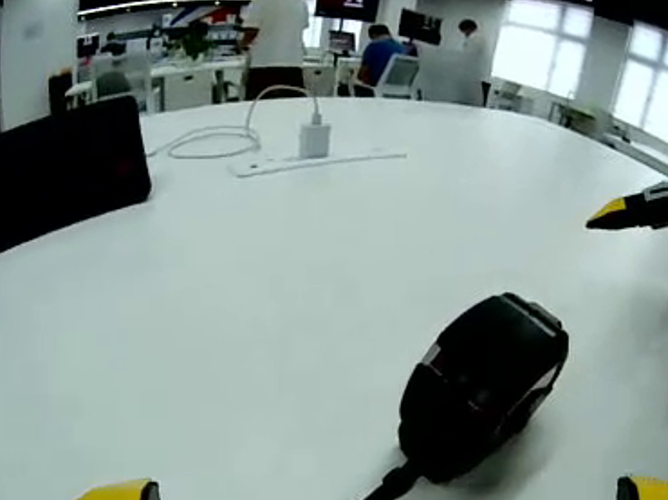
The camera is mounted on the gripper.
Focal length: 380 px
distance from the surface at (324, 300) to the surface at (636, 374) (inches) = 10.2
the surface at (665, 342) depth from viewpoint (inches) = 10.1
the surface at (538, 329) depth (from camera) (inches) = 5.6
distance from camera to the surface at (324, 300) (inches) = 11.4
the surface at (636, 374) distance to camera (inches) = 8.8
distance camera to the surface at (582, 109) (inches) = 166.1
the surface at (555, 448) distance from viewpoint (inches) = 6.9
